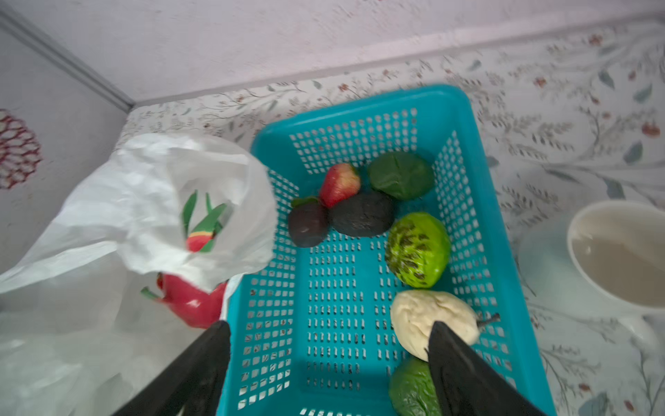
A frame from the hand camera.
The distance from the camera to the spot at pixel (506,328) comes out to 17.5 centimetres.
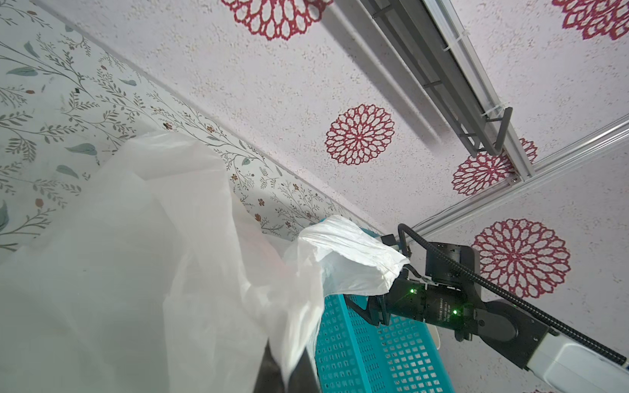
The distance from the camera to the spot at pixel (29,156) comes out to 25.3 centimetres.
